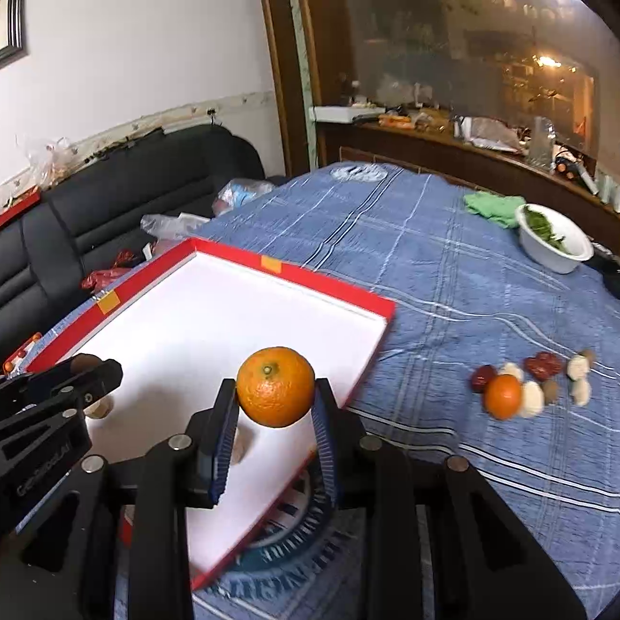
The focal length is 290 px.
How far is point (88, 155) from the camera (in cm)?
94.5
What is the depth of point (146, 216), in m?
0.869
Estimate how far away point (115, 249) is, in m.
0.952
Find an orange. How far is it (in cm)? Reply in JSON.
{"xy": [276, 385], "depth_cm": 10.4}
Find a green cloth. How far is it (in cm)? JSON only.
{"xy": [493, 205], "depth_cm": 41.0}
